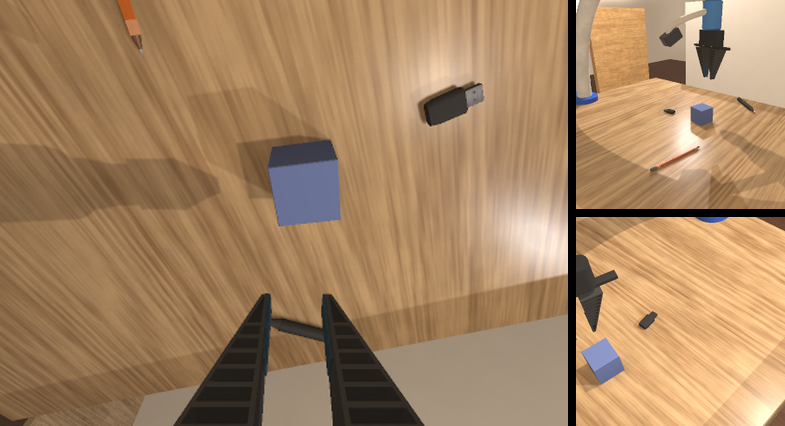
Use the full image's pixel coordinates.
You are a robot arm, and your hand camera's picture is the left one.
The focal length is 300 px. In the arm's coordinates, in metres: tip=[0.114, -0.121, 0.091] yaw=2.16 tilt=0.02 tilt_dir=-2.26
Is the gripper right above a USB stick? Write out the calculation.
USB stick: pixel (452, 103)
Where the gripper would land: (295, 214)
Gap right in the image ≈ 0.106 m
Gap up in the image ≈ 0.067 m
Image right, in the arm's axes = (cos(yaw), sin(yaw)) = (cos(2.16), sin(2.16)) = (-0.556, 0.831)
Image up, in the arm's axes = (-sin(yaw), cos(yaw)) = (-0.831, -0.556)
Move = gap right * image right + gap up * image up = 0.106 * (-0.556, 0.831) + 0.067 * (-0.831, -0.556) = (-0.115, 0.051) m
Target = tip + move = (0.114, -0.121) + (-0.115, 0.051) = (-0.001, -0.070) m
Distance to move = sqrt((-0.115)^2 + 0.051^2) = 0.126 m
Lined up (within 0.02 m)? 0.126 >= 0.02, so no
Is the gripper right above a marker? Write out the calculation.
Marker: pixel (297, 329)
Where the gripper would land: (295, 214)
Gap right in the image ≈ 0.003 m
Gap up in the image ≈ -0.165 m
Image right, in the arm's axes = (cos(yaw), sin(yaw)) = (cos(2.16), sin(2.16)) = (-0.556, 0.831)
Image up, in the arm's axes = (-sin(yaw), cos(yaw)) = (-0.831, -0.556)
Move = gap right * image right + gap up * image up = 0.003 * (-0.556, 0.831) + (-0.165) * (-0.831, -0.556) = (0.135, 0.094) m
Target = tip + move = (0.114, -0.121) + (0.135, 0.094) = (0.249, -0.027) m
Distance to move = sqrt(0.135^2 + 0.094^2) = 0.165 m
Lined up (within 0.02 m)? 0.165 >= 0.02, so no
